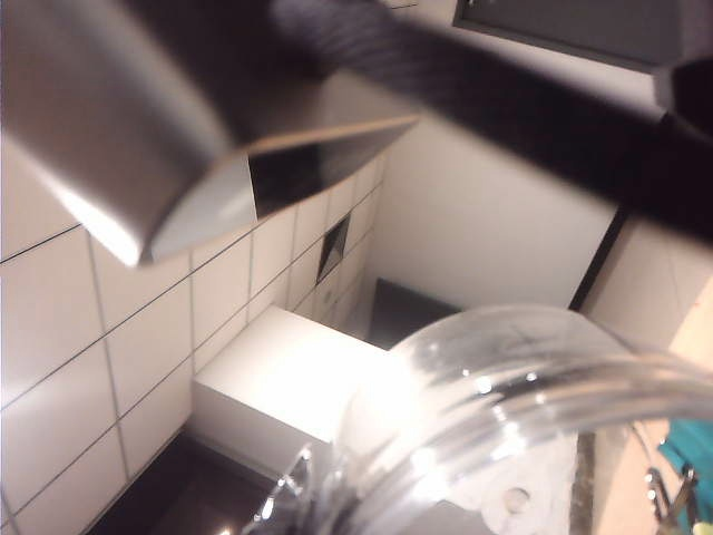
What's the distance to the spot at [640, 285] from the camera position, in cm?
The camera is separated from the spot at [640, 285] by 374.0 cm.

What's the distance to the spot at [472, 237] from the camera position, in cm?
The camera is separated from the spot at [472, 237] by 449.1 cm.

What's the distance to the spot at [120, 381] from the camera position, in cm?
The camera is separated from the spot at [120, 381] by 223.9 cm.

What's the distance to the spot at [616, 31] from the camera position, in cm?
The camera is separated from the spot at [616, 31] by 359.6 cm.

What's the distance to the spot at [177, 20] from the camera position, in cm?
The camera is separated from the spot at [177, 20] by 7.5 cm.

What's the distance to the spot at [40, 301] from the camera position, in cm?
The camera is separated from the spot at [40, 301] by 170.0 cm.

